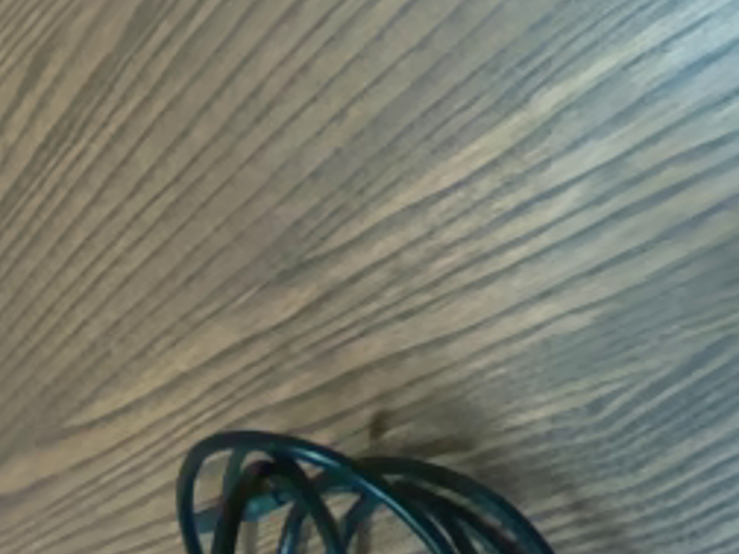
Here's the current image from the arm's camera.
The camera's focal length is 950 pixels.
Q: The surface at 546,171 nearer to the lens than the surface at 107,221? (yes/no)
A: Yes
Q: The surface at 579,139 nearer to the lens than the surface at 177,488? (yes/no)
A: Yes
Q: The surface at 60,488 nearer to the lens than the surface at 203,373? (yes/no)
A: No
